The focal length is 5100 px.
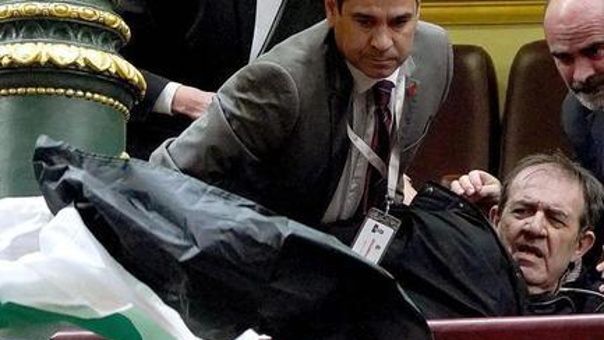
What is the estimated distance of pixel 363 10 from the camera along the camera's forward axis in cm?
831

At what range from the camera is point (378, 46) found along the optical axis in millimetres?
8312

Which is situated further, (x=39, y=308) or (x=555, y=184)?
(x=555, y=184)

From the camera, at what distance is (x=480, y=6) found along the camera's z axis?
12813 millimetres

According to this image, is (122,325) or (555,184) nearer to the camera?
(122,325)

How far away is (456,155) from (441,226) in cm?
360

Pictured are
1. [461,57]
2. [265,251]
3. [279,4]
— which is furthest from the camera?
[461,57]

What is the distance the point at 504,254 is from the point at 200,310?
4.26 ft

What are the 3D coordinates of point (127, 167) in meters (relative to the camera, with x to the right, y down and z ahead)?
(-0.25, 0.00, 7.19)

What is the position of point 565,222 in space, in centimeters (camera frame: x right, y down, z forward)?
(47, 9, 909)

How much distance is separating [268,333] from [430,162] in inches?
186

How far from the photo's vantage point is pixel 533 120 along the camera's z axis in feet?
38.8

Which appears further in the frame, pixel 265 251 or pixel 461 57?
pixel 461 57

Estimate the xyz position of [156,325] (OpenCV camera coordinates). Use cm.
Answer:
(-20, 21, 701)

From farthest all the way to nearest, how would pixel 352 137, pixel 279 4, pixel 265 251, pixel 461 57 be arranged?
pixel 461 57 → pixel 279 4 → pixel 352 137 → pixel 265 251

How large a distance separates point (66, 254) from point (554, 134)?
4787 mm

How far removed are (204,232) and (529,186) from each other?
7.15ft

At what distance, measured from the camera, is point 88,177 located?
23.4 feet

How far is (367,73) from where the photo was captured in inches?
330

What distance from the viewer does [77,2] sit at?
7986 millimetres

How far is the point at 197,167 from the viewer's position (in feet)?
26.5

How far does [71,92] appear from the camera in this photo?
7.89 m

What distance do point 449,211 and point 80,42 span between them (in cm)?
76
